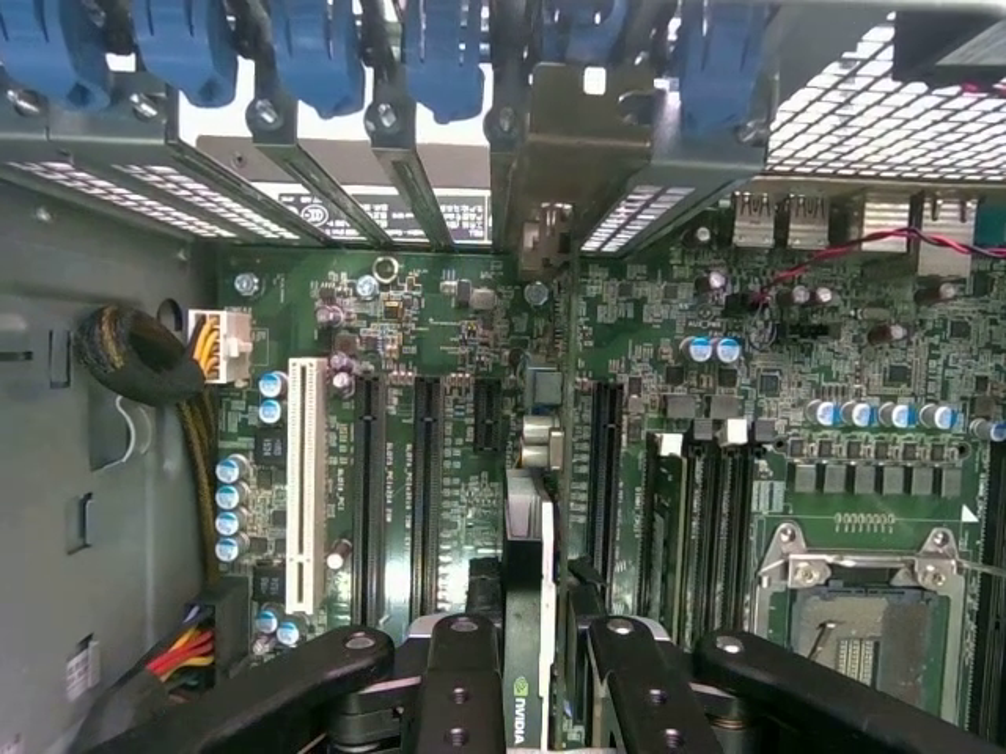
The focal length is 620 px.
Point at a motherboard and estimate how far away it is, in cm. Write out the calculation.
Pixel: (763, 459)
Opposite edges: (222, 406), (995, 481)
Apparent span = √((995 − 222)² + (481 − 406)²) = 777 px
Physical span ≈ 27.6 cm
Depth = focal length × physical span / apparent span = 620 × 27.6 / 777 = 22.0 cm
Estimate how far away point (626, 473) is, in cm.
21.8
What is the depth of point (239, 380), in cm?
21.3
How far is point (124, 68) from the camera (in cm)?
10.3
